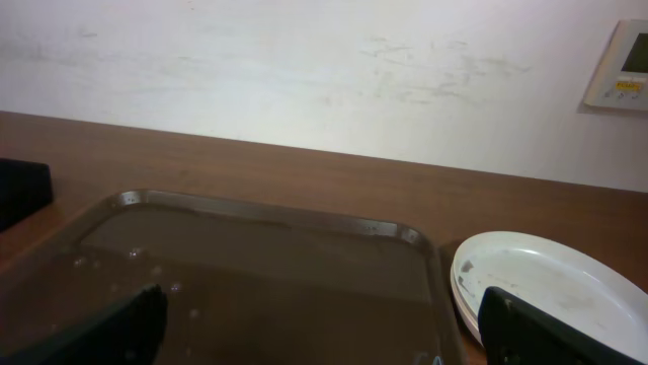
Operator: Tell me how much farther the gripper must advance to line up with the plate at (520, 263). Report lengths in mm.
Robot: About 219 mm along the axis.
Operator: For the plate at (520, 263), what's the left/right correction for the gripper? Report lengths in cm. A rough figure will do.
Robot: Just about 22 cm right.
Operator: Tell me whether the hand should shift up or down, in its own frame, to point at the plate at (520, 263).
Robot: You'd move down.
